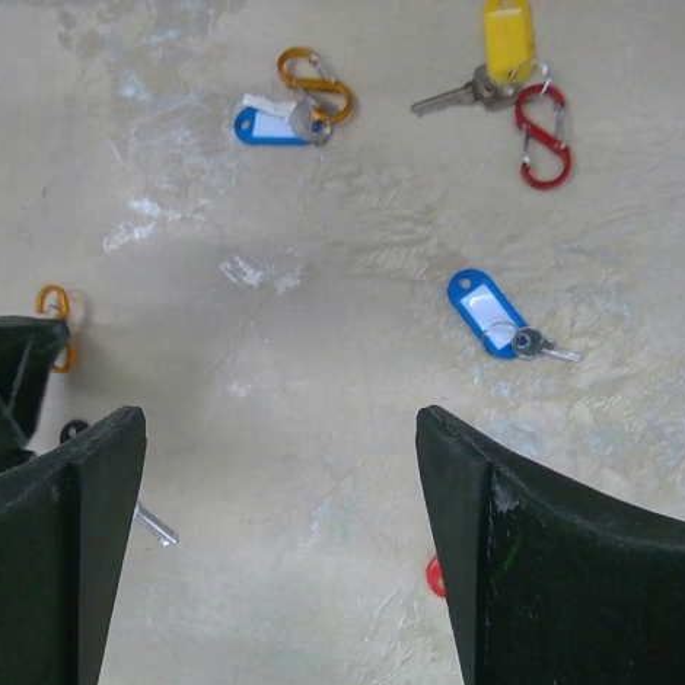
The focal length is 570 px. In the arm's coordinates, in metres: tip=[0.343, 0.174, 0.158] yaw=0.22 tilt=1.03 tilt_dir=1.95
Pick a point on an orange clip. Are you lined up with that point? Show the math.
Orange clip: pixel (327, 83)
Spot straight below the gripper: (357, 420)
Gap right in the image ≈ -0.009 m
Gap up in the image ≈ 0.175 m
Image right, in the arm's axes = (cos(yaw), sin(yaw)) = (cos(0.22), sin(0.22)) = (0.976, 0.218)
Image up, in the arm's axes = (-sin(yaw), cos(yaw)) = (-0.218, 0.976)
Move = gap right · image right + gap up · image up = -0.009 · (0.976, 0.218) + 0.175 · (-0.218, 0.976) = (-0.047, 0.169) m
New position = tip + move = (0.343, 0.174) + (-0.047, 0.169) = (0.296, 0.343) m
Distance to move = √((-0.047)² + 0.169²) = 0.175 m
Lined up (within 0.02 m)? 0.175 ≥ 0.02, so no
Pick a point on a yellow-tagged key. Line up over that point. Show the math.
Yellow-tagged key: pixel (505, 42)
Spot straight below the gripper: (357, 420)
Gap right in the image ≈ 0.080 m
Gap up in the image ≈ 0.185 m
Image right, in the arm's axes = (cos(yaw), sin(yaw)) = (cos(0.22), sin(0.22)) = (0.976, 0.218)
Image up, in the arm's axes = (-sin(yaw), cos(yaw)) = (-0.218, 0.976)
Move = gap right · image right + gap up · image up = 0.080 · (0.976, 0.218) + 0.185 · (-0.218, 0.976) = (0.038, 0.198) m
New position = tip + move = (0.343, 0.174) + (0.038, 0.198) = (0.381, 0.372) m
Distance to move = √(0.038² + 0.198²) = 0.202 m
Lined up before moving (within 0.02 m)? 0.202 ≥ 0.02, so no
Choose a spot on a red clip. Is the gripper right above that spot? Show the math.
Red clip: pixel (531, 130)
Spot straight below the gripper: (357, 420)
Gap right in the image ≈ 0.089 m
Gap up in the image ≈ 0.138 m
Image right, in the arm's axes = (cos(yaw), sin(yaw)) = (cos(0.22), sin(0.22)) = (0.976, 0.218)
Image up, in the arm's axes = (-sin(yaw), cos(yaw)) = (-0.218, 0.976)
Move = gap right · image right + gap up · image up = 0.089 · (0.976, 0.218) + 0.138 · (-0.218, 0.976) = (0.057, 0.154) m
New position = tip + move = (0.343, 0.174) + (0.057, 0.154) = (0.400, 0.328) m
Distance to move = √(0.057² + 0.154²) = 0.164 m
Lined up (within 0.02 m)? 0.164 ≥ 0.02, so no
